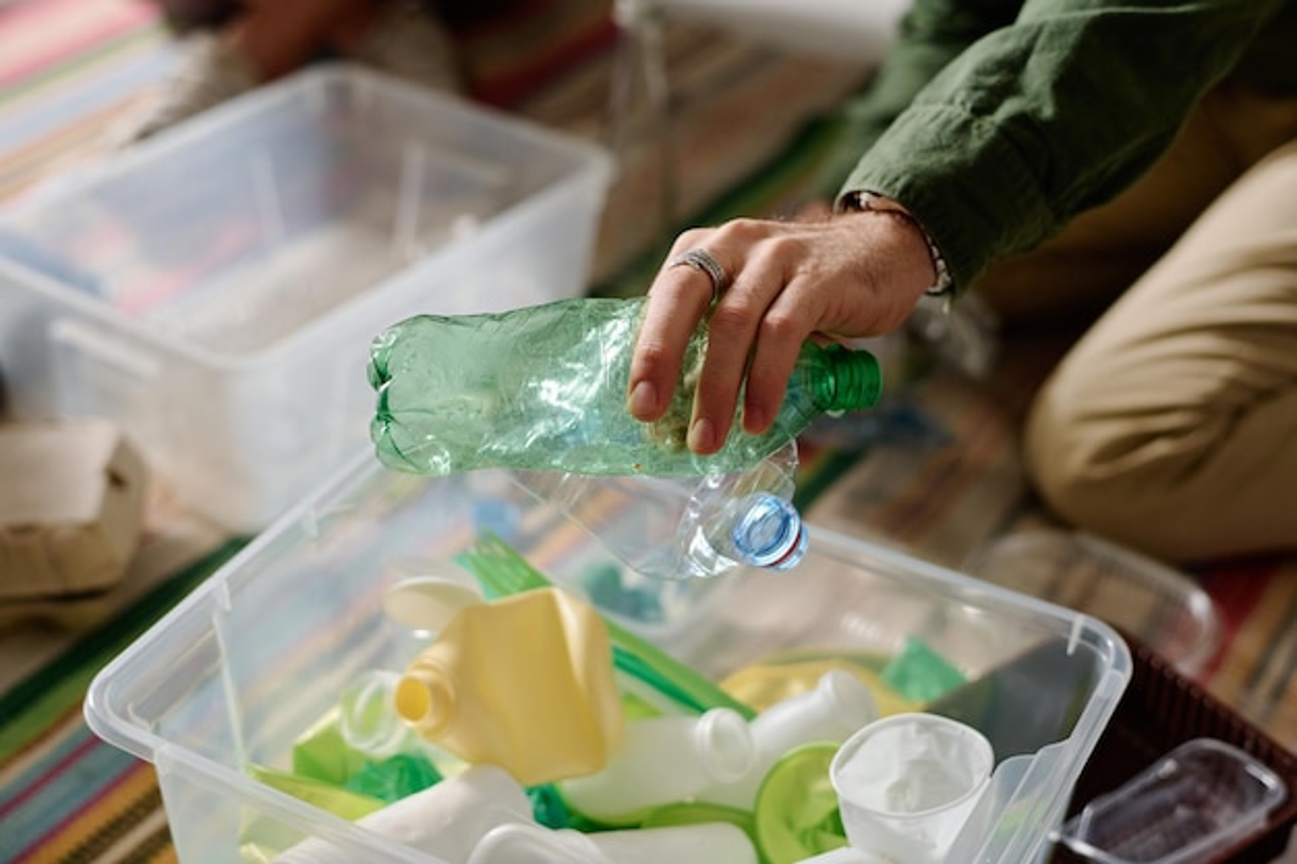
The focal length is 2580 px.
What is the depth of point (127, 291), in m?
1.711
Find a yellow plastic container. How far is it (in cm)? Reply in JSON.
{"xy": [519, 686], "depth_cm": 117.2}
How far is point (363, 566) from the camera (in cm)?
129.8
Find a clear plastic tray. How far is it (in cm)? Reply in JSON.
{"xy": [1107, 589], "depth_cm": 153.3}
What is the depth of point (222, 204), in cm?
176.8
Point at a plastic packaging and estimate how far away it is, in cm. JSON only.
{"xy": [568, 394], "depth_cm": 111.4}
